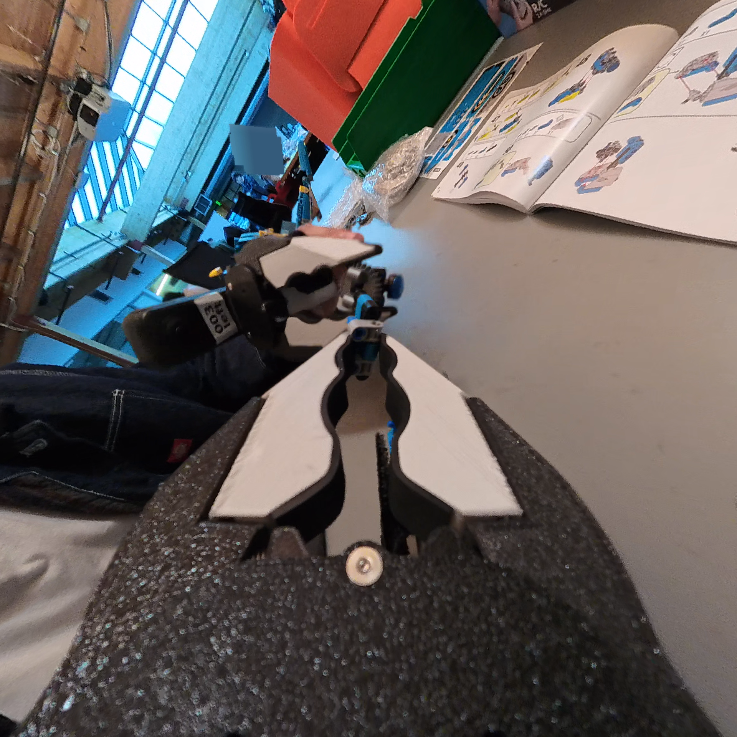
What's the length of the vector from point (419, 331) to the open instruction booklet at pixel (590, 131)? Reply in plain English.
Roughly 7.1 inches in a straight line.
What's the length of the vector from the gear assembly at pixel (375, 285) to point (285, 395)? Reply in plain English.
Roughly 4.1 inches in a straight line.
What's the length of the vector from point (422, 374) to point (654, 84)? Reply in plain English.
Roughly 9.3 inches in a straight line.
